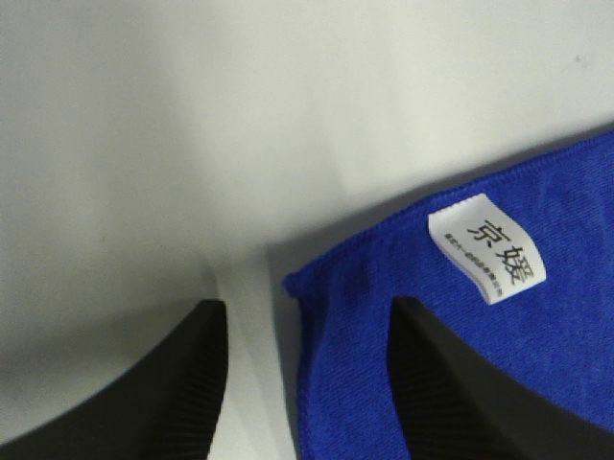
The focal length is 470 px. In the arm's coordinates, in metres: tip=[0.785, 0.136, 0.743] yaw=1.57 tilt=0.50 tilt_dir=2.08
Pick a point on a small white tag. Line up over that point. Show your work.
Small white tag: at (476, 235)
Going straight down, the gripper lands at: (278, 312)
Gap right in the picture ≈ 0.063 m
Gap up in the picture ≈ 0.020 m
Picture right, in the arm's axes = (cos(yaw), sin(yaw)) = (cos(1.57), sin(1.57)) = (0.001, 1.000)
Picture up, in the arm's axes = (-sin(yaw), cos(yaw)) = (-1.000, 0.001)
Move = gap right × picture right + gap up × picture up = 0.063 × (0.001, 1.000) + 0.020 × (-1.000, 0.001) = (-0.020, 0.063) m
Target = tip + move = (0.785, 0.136) + (-0.020, 0.063) = (0.765, 0.199) m
Length of the move = √((-0.020)² + 0.063²) = 0.066 m
Lined up before moving (within 0.02 m)? 0.066 ≥ 0.02, so no
